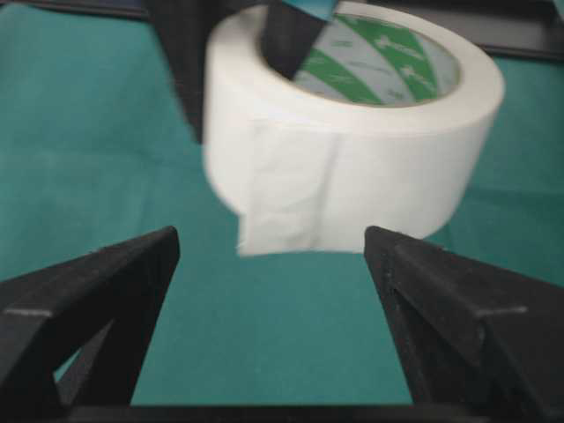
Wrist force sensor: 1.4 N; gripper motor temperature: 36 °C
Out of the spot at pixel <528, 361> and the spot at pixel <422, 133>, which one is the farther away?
Probably the spot at pixel <422, 133>.
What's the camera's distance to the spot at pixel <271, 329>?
Estimated at 41.1cm.
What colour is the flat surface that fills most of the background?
Dark green
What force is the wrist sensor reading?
1.4 N
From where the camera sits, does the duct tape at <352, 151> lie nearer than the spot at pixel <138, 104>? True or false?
true
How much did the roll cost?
The photo can't tell us that.
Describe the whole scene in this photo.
A wide white roll of tape, with a green and white pattern inside its core, is seen close up in front of a dark green surface. The end of the tape hangs down as a loose flap. Dark gripper parts show at the lower left and lower right, and another blurry dark shape reaches in from the top.
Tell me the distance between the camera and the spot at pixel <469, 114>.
Maybe 22.4cm.
